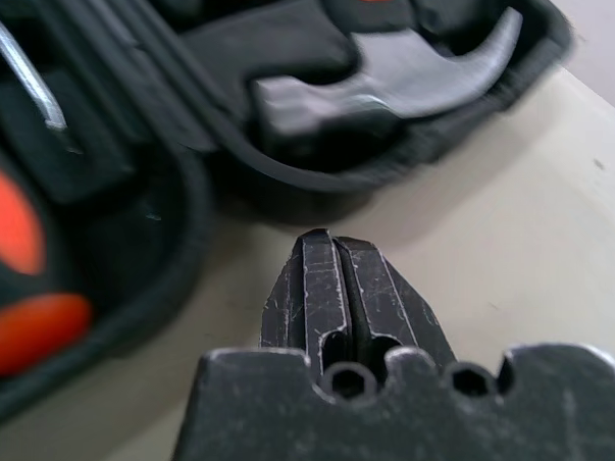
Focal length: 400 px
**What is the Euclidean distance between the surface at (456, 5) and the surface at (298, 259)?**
132 mm

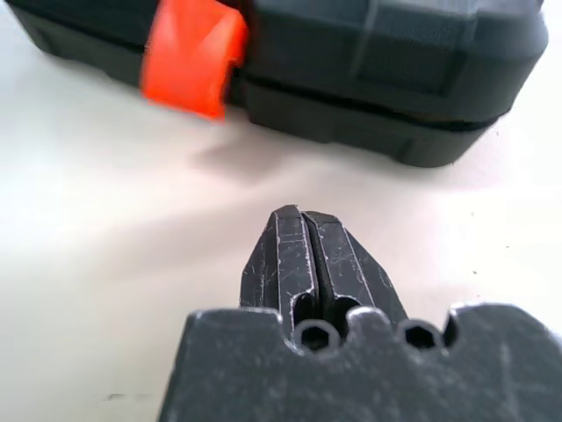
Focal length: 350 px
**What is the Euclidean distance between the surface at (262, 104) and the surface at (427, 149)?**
67 mm

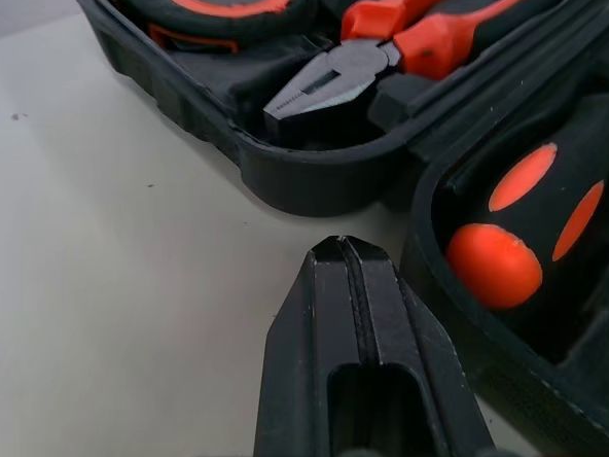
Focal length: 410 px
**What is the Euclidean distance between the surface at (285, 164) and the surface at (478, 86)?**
62 mm

